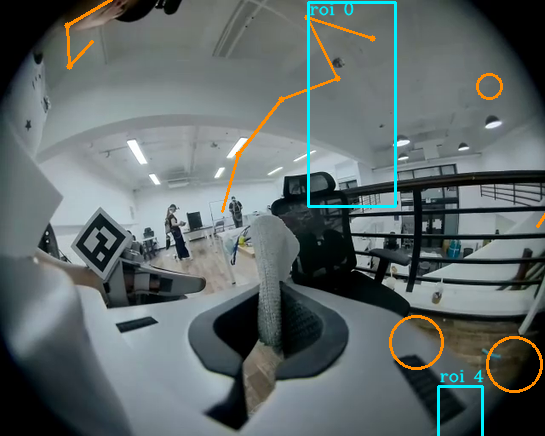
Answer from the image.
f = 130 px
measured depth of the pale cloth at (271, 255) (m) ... 0.10
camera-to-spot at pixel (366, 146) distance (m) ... 3.73
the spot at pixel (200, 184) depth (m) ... 5.10
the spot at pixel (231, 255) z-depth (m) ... 0.89
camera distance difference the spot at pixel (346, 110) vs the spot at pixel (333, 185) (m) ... 1.61
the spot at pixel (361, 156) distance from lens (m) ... 3.76
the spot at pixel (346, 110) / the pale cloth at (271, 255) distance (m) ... 4.04
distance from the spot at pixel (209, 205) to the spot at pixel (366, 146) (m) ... 6.64
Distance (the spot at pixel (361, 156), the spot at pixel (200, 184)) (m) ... 6.51
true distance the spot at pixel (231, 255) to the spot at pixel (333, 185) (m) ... 0.86
